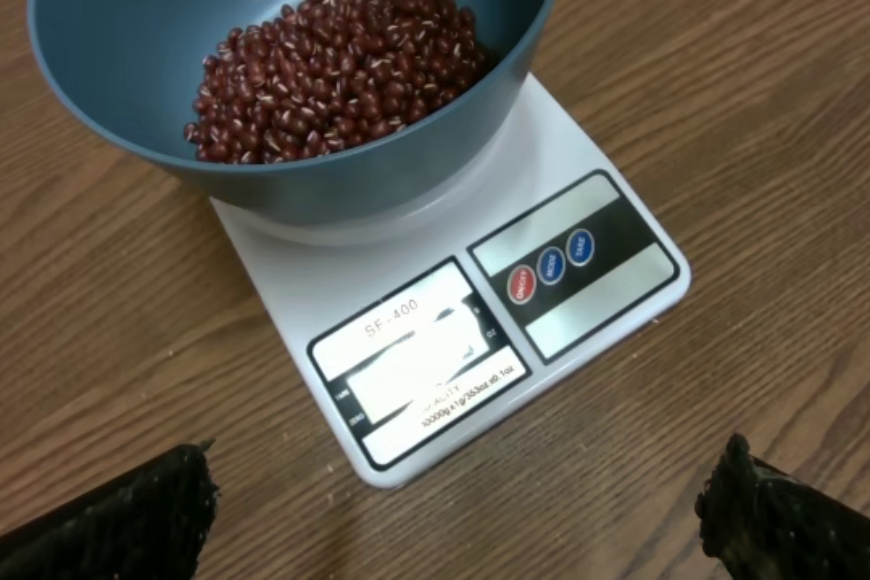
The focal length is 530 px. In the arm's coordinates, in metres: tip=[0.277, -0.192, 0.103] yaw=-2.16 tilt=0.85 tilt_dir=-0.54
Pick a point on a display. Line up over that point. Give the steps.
Display: at (414, 361)
Where the gripper would land: (482, 494)
Error right in the picture: about -0.025 m
Error up in the picture: about 0.047 m
Picture right, in the arm's axes = (cos(yaw), sin(yaw)) = (cos(-2.16), sin(-2.16)) = (-0.556, -0.831)
Picture up, in the arm's axes = (-sin(yaw), cos(yaw)) = (0.831, -0.556)
Move = error right * picture right + error up * picture up = -0.025 * (-0.556, -0.831) + 0.047 * (0.831, -0.556) = (0.053, -0.005) m
New position = tip + move = (0.277, -0.192) + (0.053, -0.005) = (0.330, -0.197) m
Length of the move = sqrt(0.053^2 + (-0.005)^2) = 0.053 m
Already lined up (within 0.02 m)? 0.053 >= 0.02, so no
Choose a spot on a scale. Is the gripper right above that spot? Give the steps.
Scale: at (443, 303)
Where the gripper would land: (482, 494)
Error right in the picture: about -0.015 m
Error up in the picture: about 0.069 m
Picture right, in the arm's axes = (cos(yaw), sin(yaw)) = (cos(-2.16), sin(-2.16)) = (-0.556, -0.831)
Picture up, in the arm's axes = (-sin(yaw), cos(yaw)) = (0.831, -0.556)
Move = error right * picture right + error up * picture up = -0.015 * (-0.556, -0.831) + 0.069 * (0.831, -0.556) = (0.066, -0.026) m
New position = tip + move = (0.277, -0.192) + (0.066, -0.026) = (0.343, -0.218) m
Length of the move = sqrt(0.066^2 + (-0.026)^2) = 0.071 m
Lined up (within 0.02 m)? 0.071 >= 0.02, so no
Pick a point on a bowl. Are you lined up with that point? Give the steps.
Bowl: at (121, 50)
Where the gripper would land: (482, 494)
Error right in the picture: about -0.128 m
Error up in the picture: about 0.147 m
Picture right, in the arm's axes = (cos(yaw), sin(yaw)) = (cos(-2.16), sin(-2.16)) = (-0.556, -0.831)
Picture up, in the arm's axes = (-sin(yaw), cos(yaw)) = (0.831, -0.556)
Move = error right * picture right + error up * picture up = -0.128 * (-0.556, -0.831) + 0.147 * (0.831, -0.556) = (0.193, 0.025) m
New position = tip + move = (0.277, -0.192) + (0.193, 0.025) = (0.470, -0.167) m
Length of the move = sqrt(0.193^2 + 0.025^2) = 0.195 m
Lined up (within 0.02 m)? 0.195 >= 0.02, so no
